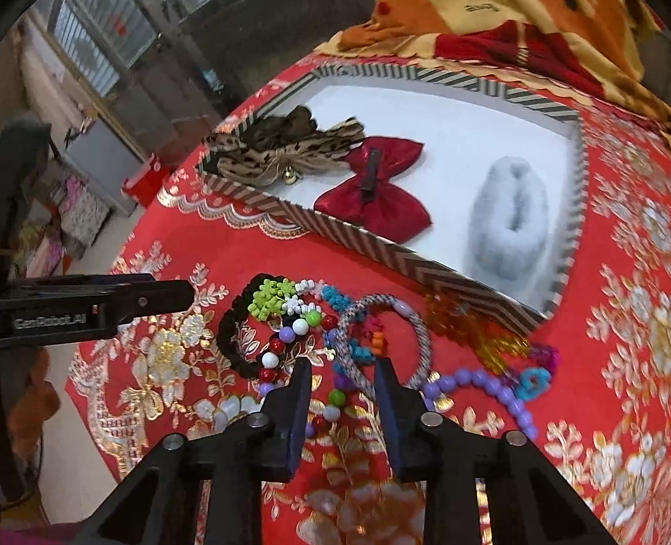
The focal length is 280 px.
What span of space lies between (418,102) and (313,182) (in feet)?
0.515

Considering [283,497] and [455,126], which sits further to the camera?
[455,126]

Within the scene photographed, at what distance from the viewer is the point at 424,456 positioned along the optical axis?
0.062 metres

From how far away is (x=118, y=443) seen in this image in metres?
0.172

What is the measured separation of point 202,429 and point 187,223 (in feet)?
0.700

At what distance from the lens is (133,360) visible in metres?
0.212

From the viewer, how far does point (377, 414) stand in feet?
0.455

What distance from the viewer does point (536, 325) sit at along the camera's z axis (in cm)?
10.8

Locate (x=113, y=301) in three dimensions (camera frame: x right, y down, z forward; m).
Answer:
(-0.094, 0.010, 0.091)

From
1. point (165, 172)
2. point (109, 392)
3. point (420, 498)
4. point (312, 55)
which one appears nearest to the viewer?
point (420, 498)

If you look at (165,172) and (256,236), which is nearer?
(256,236)

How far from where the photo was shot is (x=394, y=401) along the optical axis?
0.283 feet

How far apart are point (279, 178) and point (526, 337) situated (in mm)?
236

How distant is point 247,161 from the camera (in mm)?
221

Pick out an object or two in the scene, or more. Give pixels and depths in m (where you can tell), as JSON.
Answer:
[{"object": "multicoloured bead string", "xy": [288, 330]}, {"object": "grey woven bracelet", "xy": [420, 330]}, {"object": "black scrunchie", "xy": [232, 349], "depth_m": 0.173}, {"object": "purple bead bracelet", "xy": [494, 390]}, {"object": "striped tray", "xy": [380, 244], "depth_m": 0.149}]

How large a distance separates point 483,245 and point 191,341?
213mm

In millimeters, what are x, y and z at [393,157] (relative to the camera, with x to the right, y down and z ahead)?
(45, -91, 206)

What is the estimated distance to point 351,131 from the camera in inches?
8.46
